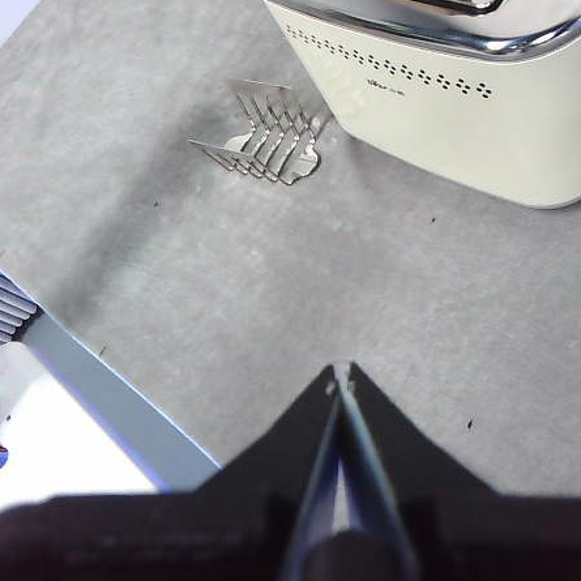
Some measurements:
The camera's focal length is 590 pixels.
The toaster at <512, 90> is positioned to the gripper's right.
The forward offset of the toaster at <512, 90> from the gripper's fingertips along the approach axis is 230mm.
